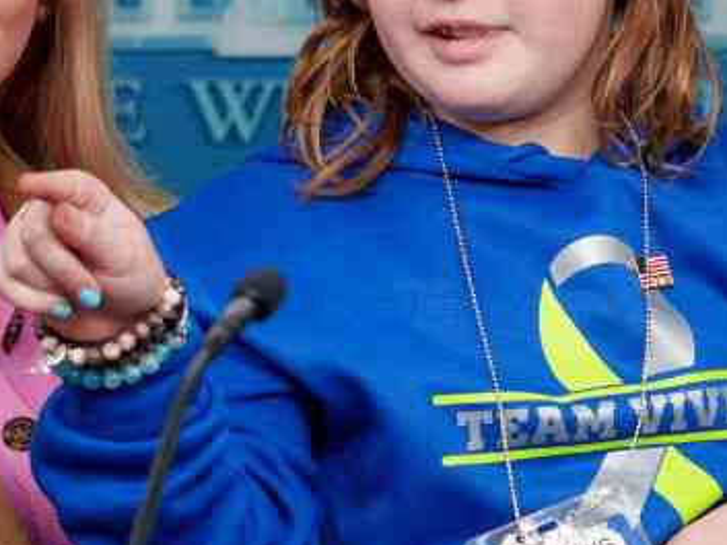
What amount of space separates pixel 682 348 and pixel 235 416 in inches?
17.2

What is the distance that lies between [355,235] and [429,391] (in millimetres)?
190

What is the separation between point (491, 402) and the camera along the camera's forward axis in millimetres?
2833

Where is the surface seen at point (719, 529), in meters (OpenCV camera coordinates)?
(0.32, 0.23, 2.80)

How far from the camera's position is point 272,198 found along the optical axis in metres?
2.97

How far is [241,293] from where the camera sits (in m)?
2.08

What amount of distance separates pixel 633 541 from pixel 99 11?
0.84 metres

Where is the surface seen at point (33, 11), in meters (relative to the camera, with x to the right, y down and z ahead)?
(-0.32, -0.26, 3.13)

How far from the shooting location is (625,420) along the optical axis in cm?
287

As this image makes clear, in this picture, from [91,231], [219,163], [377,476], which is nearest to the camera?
[91,231]

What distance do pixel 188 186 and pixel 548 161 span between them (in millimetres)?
1201

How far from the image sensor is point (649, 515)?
9.30 feet

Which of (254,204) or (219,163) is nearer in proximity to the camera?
(254,204)

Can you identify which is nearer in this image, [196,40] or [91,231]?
[91,231]

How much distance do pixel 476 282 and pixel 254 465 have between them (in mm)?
322

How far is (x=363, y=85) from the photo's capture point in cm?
307

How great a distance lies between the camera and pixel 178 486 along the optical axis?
2.53 m

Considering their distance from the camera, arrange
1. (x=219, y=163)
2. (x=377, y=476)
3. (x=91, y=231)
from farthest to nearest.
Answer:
(x=219, y=163) > (x=377, y=476) > (x=91, y=231)

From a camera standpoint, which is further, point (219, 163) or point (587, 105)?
point (219, 163)

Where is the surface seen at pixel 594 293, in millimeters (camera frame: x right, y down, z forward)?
(215, 19, 2926)

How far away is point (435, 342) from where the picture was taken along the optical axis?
9.39 feet

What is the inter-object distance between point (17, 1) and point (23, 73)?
21 cm

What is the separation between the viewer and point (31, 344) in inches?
121
